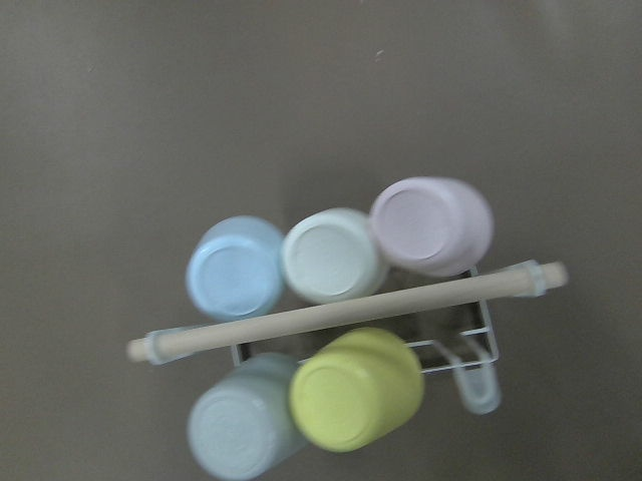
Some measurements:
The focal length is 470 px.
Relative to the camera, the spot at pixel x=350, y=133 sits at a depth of 46 centimeters.
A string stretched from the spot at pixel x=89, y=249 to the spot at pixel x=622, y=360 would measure 51 centimeters.
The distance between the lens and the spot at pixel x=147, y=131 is 48 centimeters.
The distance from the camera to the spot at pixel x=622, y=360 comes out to 40 centimeters.
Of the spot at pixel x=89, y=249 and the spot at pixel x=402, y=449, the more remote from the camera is the spot at pixel x=89, y=249.
